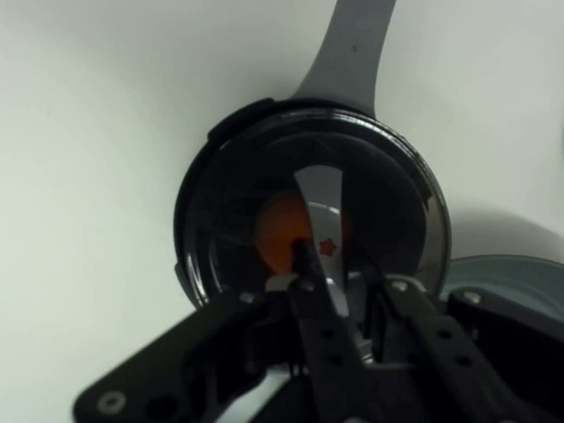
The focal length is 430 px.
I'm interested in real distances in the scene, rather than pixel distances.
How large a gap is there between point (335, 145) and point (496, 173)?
163 mm

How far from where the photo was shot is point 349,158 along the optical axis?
184mm

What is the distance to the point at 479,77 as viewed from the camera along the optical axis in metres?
0.279

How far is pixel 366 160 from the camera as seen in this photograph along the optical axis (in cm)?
18.5

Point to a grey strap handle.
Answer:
[326,193]

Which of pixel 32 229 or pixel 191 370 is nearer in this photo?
pixel 191 370

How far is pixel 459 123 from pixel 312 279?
199mm

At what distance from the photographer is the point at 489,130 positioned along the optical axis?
0.288 meters

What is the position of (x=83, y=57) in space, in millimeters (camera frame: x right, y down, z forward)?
(-112, -87, 236)

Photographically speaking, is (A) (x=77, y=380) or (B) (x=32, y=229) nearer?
(B) (x=32, y=229)

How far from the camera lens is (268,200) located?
7.24 inches

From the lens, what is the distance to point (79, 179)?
9.81 inches

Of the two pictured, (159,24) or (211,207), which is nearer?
(211,207)

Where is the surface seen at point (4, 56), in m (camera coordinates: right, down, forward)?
(-0.154, -0.086, 0.229)

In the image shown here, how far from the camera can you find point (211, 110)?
0.254 m

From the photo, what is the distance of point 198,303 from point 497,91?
0.750 feet

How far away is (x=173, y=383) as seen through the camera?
88mm

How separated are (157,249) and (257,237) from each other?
10.6cm
